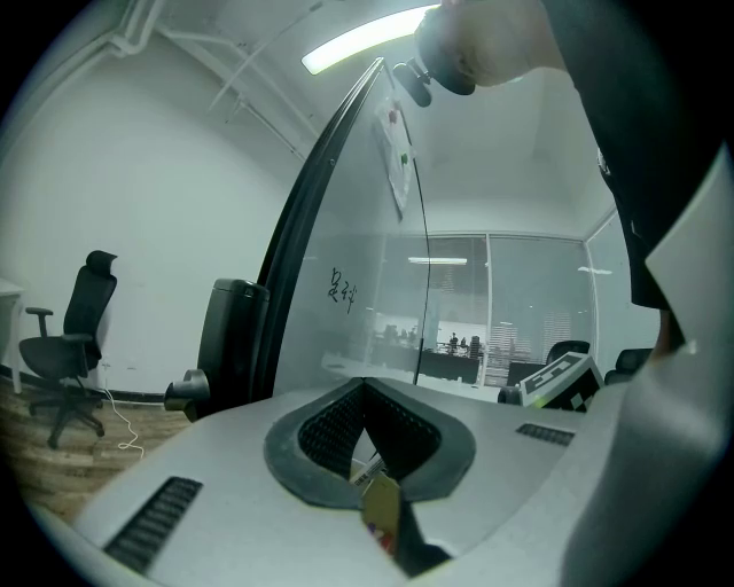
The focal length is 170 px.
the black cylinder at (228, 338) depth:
5.9cm
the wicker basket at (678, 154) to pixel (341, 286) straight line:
Not found
